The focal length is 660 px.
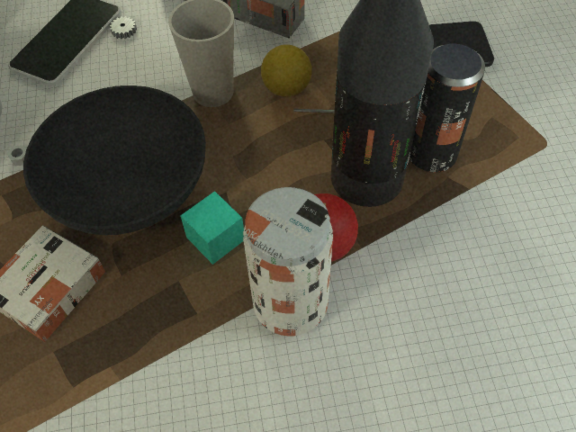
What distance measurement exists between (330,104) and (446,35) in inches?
6.82

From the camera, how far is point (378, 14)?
48.8cm

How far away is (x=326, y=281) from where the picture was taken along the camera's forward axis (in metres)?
0.536

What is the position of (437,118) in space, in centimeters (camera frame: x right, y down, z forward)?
(14.0, -9.1, 61.6)

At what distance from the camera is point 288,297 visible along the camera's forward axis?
521 millimetres

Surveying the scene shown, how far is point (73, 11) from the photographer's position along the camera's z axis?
825mm

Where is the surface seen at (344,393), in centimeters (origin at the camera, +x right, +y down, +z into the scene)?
(4.8, 15.2, 56.3)

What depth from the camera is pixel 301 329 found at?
57.7 centimetres

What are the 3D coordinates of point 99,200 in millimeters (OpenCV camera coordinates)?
(-192, -16, 672)

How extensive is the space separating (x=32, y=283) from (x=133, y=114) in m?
0.212

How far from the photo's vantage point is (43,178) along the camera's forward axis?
655 millimetres

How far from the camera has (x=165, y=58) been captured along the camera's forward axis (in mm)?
788

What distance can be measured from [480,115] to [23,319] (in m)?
0.510

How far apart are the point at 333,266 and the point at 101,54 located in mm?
398

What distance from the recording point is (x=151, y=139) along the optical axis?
70.6 centimetres

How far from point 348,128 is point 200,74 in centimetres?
19.8

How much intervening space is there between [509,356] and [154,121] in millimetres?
423

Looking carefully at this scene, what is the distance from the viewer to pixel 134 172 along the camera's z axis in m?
0.691
